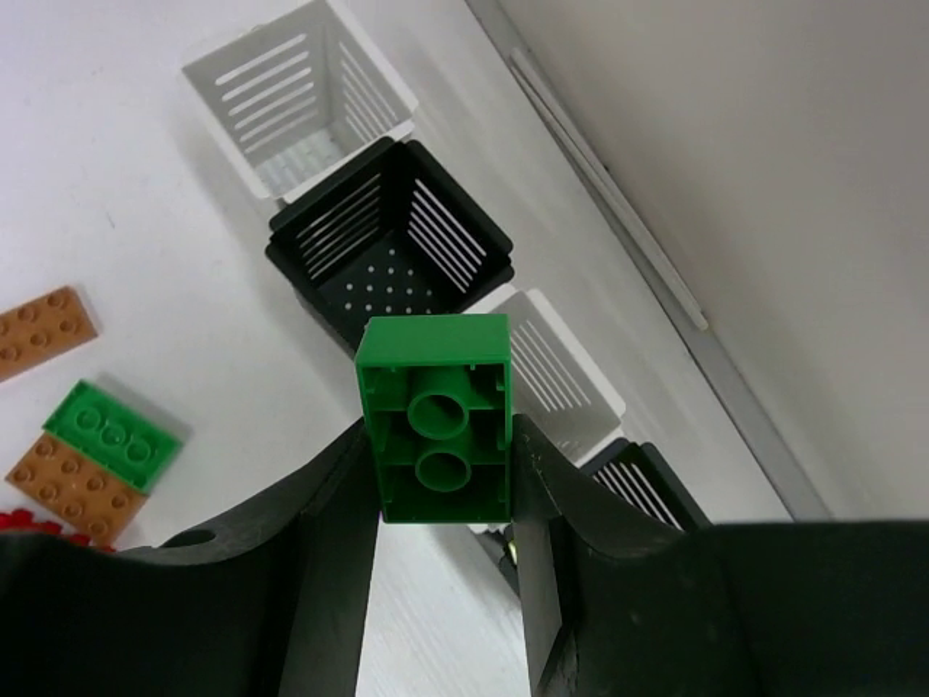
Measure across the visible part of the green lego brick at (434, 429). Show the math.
Physical size ≈ 5.0 cm
Endpoints: (432, 315), (436, 522)
Size in the image = sqrt((436 - 432)^2 + (522 - 315)^2) = 207 px
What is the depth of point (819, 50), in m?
0.237
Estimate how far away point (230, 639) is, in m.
0.055
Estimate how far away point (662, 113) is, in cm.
33.9
